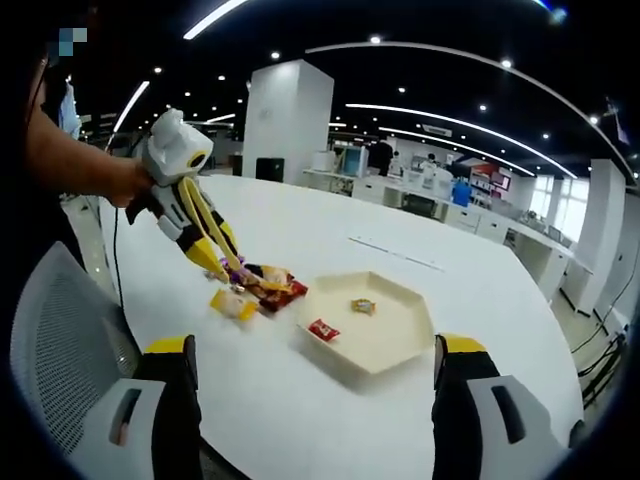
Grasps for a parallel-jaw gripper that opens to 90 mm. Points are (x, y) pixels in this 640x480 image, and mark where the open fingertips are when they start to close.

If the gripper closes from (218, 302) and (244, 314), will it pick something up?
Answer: No

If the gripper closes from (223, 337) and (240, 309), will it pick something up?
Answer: No

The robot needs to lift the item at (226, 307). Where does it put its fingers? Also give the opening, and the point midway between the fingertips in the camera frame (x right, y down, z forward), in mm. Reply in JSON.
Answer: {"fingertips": [[208, 302], [260, 316]], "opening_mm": 89, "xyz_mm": [-127, 100, 293]}

